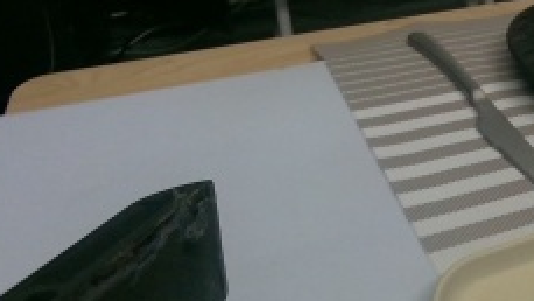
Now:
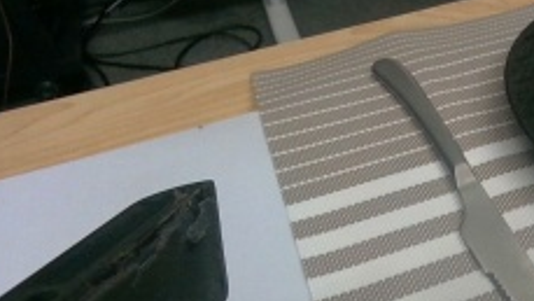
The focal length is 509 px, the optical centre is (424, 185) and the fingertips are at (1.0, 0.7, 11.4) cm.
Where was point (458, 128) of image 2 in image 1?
[473, 73]
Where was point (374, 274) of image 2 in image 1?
[418, 147]
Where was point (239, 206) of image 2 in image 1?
[313, 111]
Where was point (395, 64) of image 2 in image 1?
[425, 35]
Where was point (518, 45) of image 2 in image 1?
[517, 21]
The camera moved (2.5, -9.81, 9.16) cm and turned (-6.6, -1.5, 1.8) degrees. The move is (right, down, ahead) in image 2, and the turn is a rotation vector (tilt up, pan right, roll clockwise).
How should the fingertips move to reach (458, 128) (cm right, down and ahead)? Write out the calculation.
In image 1: (473, 73)
Lens distortion: small
Corrected for the turn = (473, 73) rotated by (6.6, 1.5, -1.8) degrees = (484, 7)
Shift in y = 7 - 128 = -121 px
Pixels from centre = 7 - 185 = -178 px
Depth = (focal length · move down - pixels from centre · move ahead) / shift = (509 · (-9.81) - (-178) · 9.16) / (-121) = (-4993.29 - (-1630.48)) / (-121) = -3362.81 / (-121) = 27.8 cm
Right of the camera = (x - centre x) · depth / focal length = (458 - 424) · 27.8 / 509 = 1.9 cm
Down from the camera = (y - centre y) · depth / focal length = (128 - 185) · 27.8 / 509 = -3.1 cm
Offset = (right, down, depth) - fingertips = (1.9, -3.1, 27.8) - (1.0, 0.7, 11.4) = (0.9, -3.8, 16.4) cm
If I closed now, would that point be between the fingertips? no
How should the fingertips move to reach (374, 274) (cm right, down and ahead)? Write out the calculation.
In image 1: (418, 147)
Lens distortion: small
Corrected for the turn = (418, 147) rotated by (6.6, 1.5, -1.8) degrees = (429, 87)
Shift in y = 87 - 274 = -187 px
Pixels from centre = 87 - 185 = -98 px
Depth = (focal length · move down - pixels from centre · move ahead) / shift = (509 · (-9.81) - (-98) · 9.16) / (-187) = (-4993.29 - (-897.68)) / (-187) = -4095.61 / (-187) = 21.9 cm
Right of the camera = (x - centre x) · depth / focal length = (374 - 424) · 21.9 / 509 = -2.2 cm
Down from the camera = (y - centre y) · depth / focal length = (274 - 185) · 21.9 / 509 = 3.8 cm
Offset = (right, down, depth) - fingertips = (-2.2, 3.8, 21.9) - (1.0, 0.7, 11.4) = (-3.2, 3.1, 10.5) cm
If I closed now, would that point be between the fingertips? no
